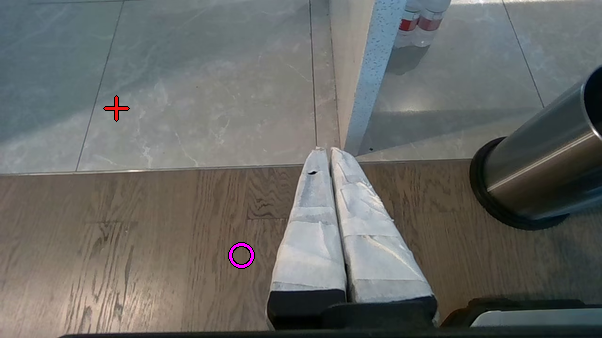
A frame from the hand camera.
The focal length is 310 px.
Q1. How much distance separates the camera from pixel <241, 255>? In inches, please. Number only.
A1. 27

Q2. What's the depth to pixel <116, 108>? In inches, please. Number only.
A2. 33

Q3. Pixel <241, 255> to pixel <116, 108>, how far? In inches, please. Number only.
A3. 22

